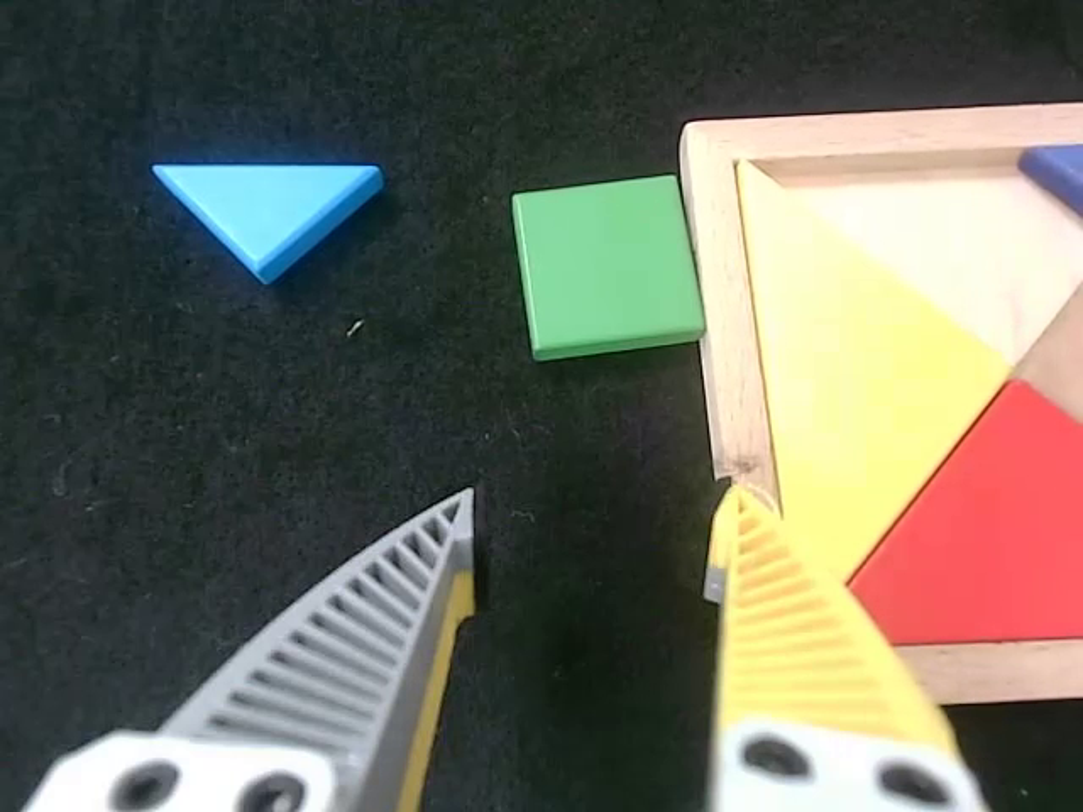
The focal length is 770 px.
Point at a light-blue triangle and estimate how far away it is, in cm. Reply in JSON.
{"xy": [268, 207], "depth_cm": 15.9}
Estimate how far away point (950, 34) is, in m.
0.178
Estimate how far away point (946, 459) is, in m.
0.152
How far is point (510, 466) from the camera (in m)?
0.154
